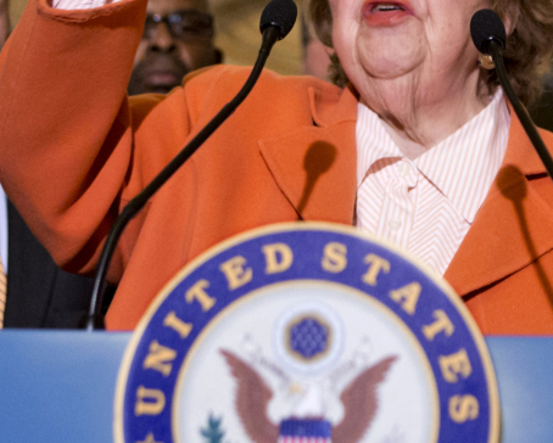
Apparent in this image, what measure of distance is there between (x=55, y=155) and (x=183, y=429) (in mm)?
727

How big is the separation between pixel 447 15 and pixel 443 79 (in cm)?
9

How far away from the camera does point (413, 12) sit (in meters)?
1.80

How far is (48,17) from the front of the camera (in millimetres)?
1552

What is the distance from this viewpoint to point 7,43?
1637 millimetres

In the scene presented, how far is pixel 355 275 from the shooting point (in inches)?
38.6

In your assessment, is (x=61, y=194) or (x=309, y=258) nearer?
(x=309, y=258)

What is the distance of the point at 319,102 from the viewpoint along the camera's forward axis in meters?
1.90

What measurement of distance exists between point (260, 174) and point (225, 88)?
141mm

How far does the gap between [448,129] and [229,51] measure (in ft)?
48.8

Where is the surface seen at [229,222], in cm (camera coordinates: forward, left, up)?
(167, 6, 0)

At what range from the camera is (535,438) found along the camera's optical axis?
97 cm

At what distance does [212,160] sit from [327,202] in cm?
16

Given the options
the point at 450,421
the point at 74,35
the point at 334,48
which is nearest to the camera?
the point at 450,421

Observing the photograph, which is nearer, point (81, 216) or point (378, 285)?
point (378, 285)

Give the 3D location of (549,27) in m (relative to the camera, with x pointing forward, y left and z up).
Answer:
(2.05, -0.43, 0.31)

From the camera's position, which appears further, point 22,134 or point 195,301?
point 22,134

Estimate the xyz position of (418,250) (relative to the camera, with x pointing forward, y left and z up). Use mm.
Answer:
(1690, -183, -37)

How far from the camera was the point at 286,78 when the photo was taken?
1.97 m

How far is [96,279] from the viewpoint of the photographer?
1212 mm

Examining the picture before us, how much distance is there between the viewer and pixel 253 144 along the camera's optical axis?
1.78 meters

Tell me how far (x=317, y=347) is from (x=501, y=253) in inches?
25.3

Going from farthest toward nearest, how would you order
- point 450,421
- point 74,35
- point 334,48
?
1. point 334,48
2. point 74,35
3. point 450,421
